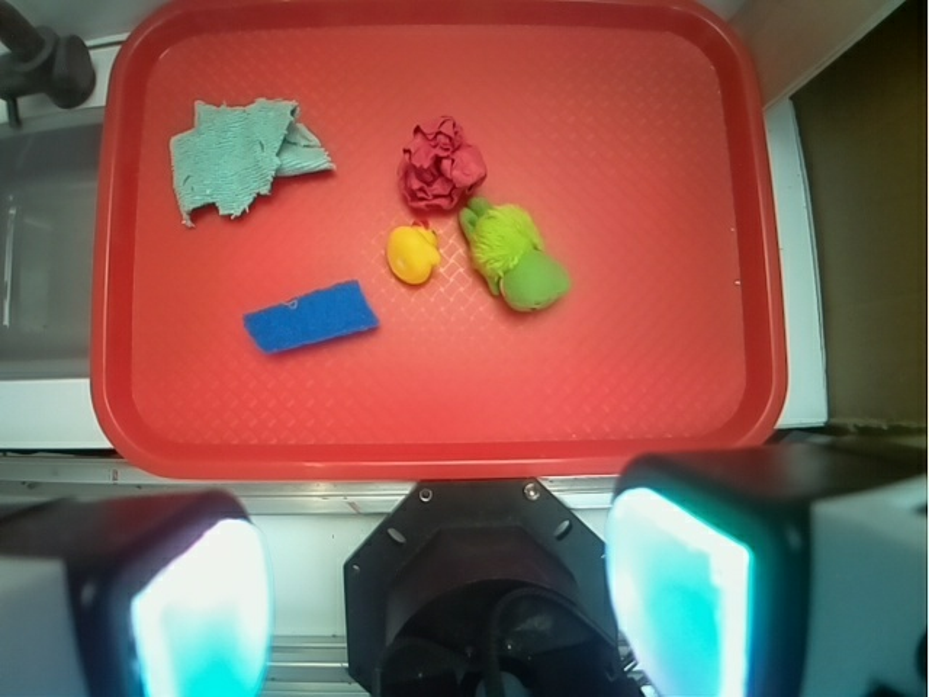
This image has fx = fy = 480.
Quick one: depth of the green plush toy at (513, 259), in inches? 10.2
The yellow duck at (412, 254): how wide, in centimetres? 3.0
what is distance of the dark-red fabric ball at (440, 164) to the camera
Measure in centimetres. 26.3
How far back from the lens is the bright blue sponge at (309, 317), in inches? 10.5
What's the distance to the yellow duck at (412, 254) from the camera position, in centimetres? 26.7
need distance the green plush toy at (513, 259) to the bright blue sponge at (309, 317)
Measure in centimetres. 11.7
